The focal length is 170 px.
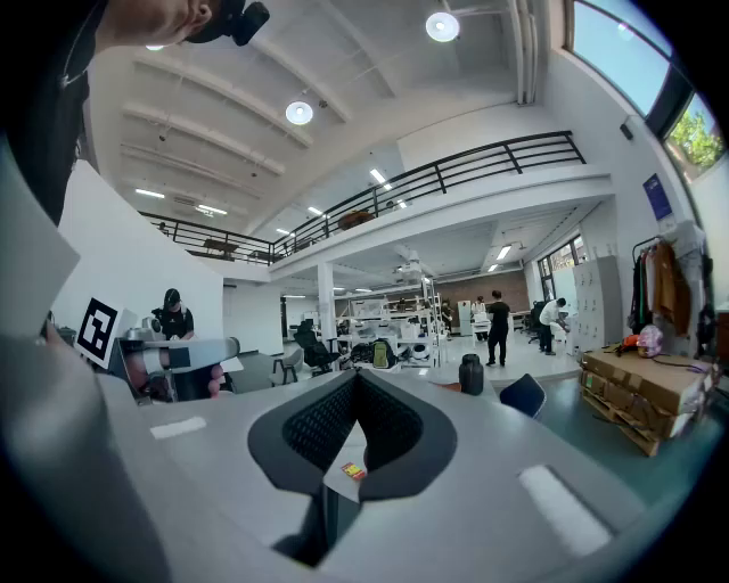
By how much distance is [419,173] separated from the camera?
8.906 ft

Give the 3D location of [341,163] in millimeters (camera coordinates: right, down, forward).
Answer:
(-489, -2979, 3665)

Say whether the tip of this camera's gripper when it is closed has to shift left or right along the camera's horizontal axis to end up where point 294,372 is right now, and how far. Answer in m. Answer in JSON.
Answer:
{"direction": "left", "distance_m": 0.816}

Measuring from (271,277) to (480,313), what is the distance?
6.30 m

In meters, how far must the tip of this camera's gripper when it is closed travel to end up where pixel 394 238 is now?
2.73

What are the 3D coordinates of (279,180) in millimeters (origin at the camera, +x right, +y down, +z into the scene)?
(-2871, -3708, 5185)

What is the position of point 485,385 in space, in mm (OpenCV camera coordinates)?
(714, 573, 781)

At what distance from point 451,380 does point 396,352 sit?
4.846ft

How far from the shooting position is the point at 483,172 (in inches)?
81.50

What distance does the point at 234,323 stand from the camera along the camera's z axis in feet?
15.33

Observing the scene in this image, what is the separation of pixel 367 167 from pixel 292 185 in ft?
8.08

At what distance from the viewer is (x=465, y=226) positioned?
7.201ft

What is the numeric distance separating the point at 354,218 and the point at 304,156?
3098 millimetres

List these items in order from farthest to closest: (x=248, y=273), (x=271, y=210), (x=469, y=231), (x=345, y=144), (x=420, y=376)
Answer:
(x=271, y=210), (x=248, y=273), (x=345, y=144), (x=469, y=231), (x=420, y=376)

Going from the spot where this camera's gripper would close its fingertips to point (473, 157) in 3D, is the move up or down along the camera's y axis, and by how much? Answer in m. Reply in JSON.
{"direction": "up", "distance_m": 2.151}

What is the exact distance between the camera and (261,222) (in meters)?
5.84

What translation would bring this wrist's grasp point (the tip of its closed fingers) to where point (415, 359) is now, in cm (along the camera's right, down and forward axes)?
(82.3, 106.4, 232.5)

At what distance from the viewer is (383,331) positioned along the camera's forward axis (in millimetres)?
2760

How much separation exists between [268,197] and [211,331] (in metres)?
5.33

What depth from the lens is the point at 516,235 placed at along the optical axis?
2909mm

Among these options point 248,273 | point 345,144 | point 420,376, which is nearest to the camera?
point 420,376

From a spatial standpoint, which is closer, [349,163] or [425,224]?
[425,224]

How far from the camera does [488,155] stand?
199.2cm

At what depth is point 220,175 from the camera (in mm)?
4233

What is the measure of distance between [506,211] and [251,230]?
26.688 feet

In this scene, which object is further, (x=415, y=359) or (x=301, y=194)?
(x=301, y=194)

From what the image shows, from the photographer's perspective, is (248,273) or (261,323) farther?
(261,323)
